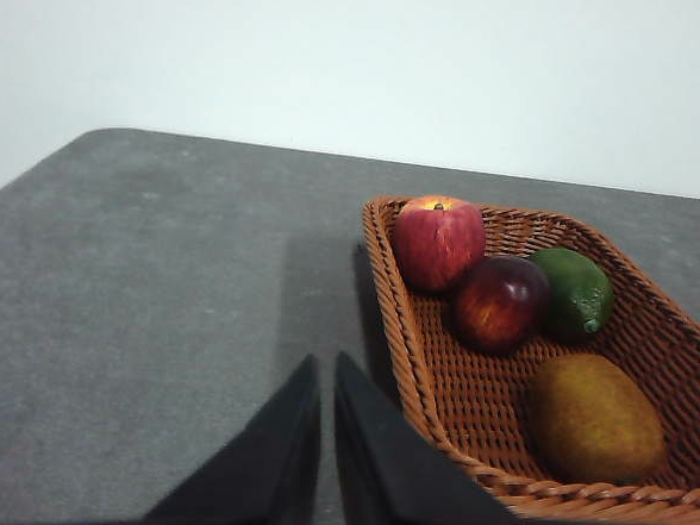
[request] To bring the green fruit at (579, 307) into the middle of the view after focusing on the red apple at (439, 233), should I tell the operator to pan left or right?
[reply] Right.
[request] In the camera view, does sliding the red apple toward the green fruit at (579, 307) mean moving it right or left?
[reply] Right.
